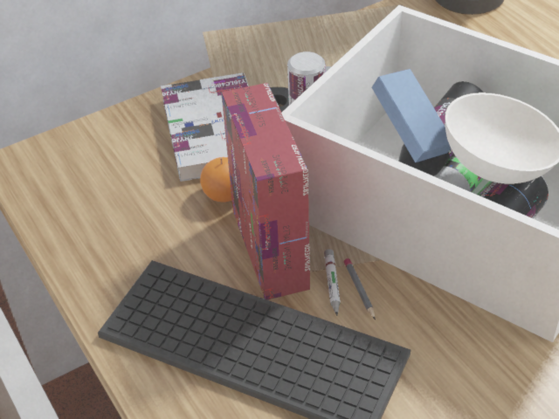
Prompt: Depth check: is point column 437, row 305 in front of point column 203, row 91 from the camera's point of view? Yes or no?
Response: Yes.

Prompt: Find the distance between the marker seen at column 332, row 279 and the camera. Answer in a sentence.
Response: It's about 46.9in away.

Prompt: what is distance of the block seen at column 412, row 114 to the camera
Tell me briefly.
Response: 47.3in, roughly.

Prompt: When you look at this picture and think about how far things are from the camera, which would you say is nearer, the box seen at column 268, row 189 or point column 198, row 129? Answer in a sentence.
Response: That's the box seen at column 268, row 189.

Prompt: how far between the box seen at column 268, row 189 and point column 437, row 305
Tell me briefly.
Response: Best guess: 11.0in.

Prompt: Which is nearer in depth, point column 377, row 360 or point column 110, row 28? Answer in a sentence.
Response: That would be point column 377, row 360.

